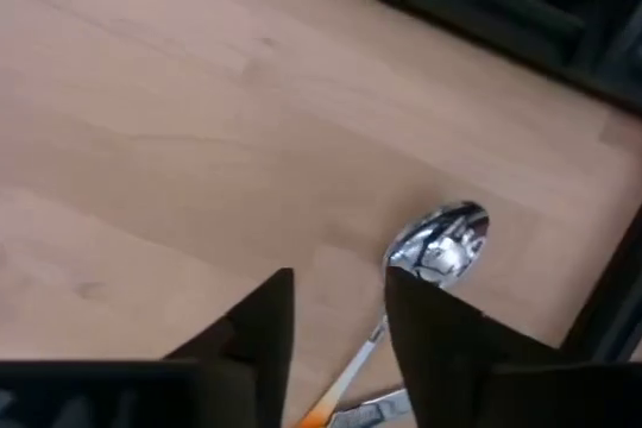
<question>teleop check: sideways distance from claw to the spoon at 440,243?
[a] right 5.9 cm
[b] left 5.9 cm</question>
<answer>a</answer>
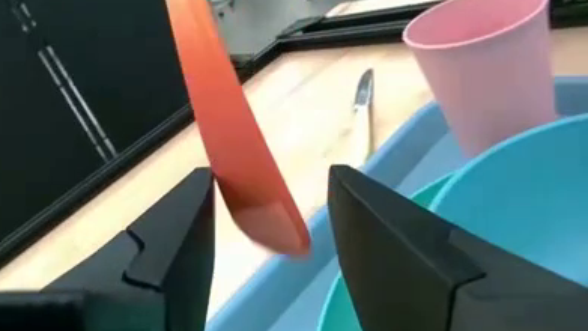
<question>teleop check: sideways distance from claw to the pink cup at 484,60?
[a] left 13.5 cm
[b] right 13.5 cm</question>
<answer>b</answer>
